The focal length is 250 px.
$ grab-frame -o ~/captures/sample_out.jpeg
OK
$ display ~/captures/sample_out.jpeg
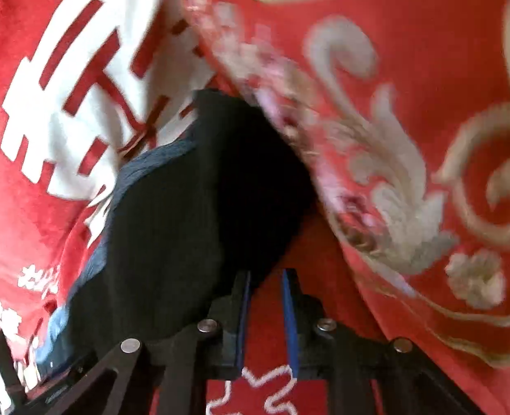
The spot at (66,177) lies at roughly 0.273 m from the camera.
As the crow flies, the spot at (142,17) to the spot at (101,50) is 0.055 m.
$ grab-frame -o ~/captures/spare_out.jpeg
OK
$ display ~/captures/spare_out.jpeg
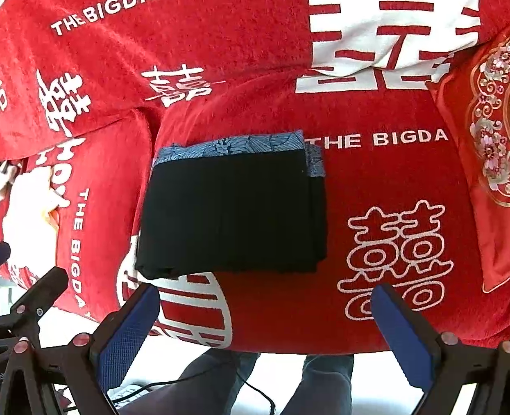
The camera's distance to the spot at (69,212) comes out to 0.497 m.
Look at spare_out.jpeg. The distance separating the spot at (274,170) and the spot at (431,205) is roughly 0.246 m.
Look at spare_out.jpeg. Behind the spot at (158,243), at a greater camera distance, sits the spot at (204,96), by 0.159 m.
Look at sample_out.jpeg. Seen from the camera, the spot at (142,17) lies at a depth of 0.184 m.
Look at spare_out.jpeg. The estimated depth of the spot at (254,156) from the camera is 0.333 m.
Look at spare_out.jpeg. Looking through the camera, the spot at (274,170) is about 0.322 m away.
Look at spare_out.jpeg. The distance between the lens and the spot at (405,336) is 0.073 m.
